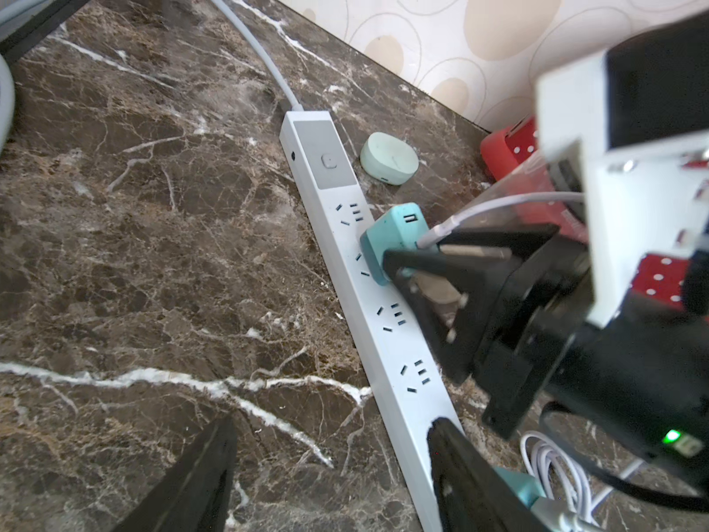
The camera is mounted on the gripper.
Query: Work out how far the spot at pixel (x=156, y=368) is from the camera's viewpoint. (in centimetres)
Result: Looks like 17.5 centimetres.
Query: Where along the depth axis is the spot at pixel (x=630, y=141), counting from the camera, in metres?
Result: 0.105 metres or so.
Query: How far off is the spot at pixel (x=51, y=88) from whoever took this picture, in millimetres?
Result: Its depth is about 202 millimetres.
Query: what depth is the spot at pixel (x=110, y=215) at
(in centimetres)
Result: About 19.2 centimetres.
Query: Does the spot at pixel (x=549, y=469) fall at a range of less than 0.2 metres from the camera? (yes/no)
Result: no
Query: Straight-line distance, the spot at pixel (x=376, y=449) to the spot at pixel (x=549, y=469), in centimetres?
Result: 17.3 centimetres
